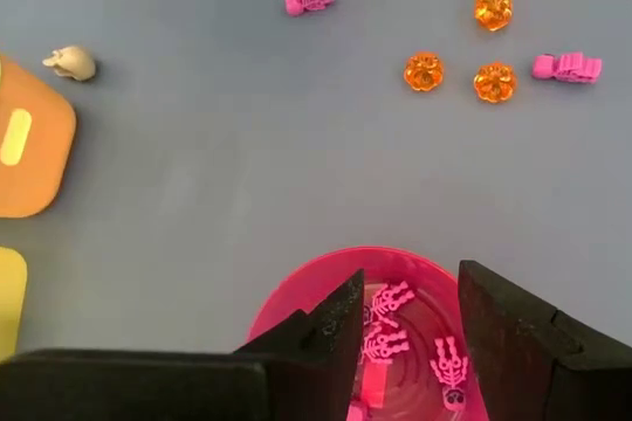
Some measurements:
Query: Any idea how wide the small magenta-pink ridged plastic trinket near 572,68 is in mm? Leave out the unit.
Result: 15
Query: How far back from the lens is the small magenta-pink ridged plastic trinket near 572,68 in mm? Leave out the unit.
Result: 207
